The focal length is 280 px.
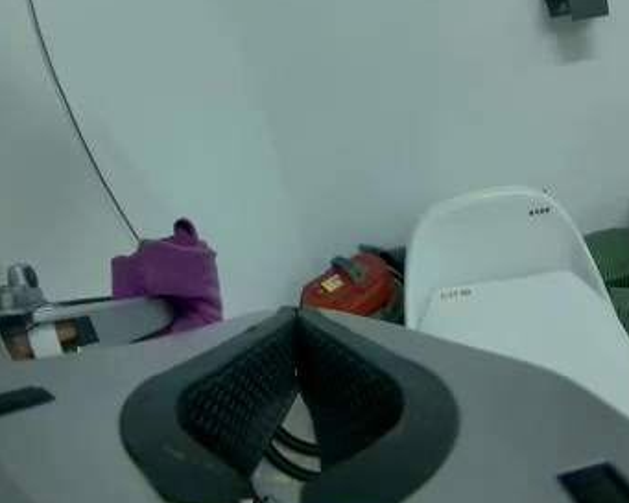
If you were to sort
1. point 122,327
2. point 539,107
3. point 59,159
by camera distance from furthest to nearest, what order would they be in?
point 539,107 > point 59,159 > point 122,327

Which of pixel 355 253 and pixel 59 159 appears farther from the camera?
pixel 355 253

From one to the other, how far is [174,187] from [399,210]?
0.739 meters

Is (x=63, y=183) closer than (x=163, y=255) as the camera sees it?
No

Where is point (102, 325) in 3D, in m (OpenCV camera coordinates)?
(-0.136, 0.057, 0.161)

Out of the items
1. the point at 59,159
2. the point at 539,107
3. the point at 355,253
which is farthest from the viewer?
the point at 355,253

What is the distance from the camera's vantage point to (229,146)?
2.623 ft

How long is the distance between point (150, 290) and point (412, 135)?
871mm

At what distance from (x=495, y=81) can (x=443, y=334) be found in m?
0.725

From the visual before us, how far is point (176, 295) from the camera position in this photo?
206 millimetres

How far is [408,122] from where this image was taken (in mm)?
810

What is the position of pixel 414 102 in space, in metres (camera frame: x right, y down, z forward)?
(0.328, -0.455, 0.771)

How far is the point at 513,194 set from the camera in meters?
0.553

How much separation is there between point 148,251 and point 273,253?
2.675 ft

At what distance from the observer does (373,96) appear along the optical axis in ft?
2.633

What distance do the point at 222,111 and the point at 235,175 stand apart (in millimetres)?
213

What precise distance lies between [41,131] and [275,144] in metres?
0.778

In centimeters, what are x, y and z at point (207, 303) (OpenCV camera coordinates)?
(-8.2, 4.3, 21.5)

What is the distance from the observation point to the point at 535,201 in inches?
21.11

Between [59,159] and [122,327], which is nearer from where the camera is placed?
[122,327]

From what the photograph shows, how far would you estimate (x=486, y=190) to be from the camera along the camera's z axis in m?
0.584

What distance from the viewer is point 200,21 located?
0.643m

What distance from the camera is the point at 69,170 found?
1.329 feet
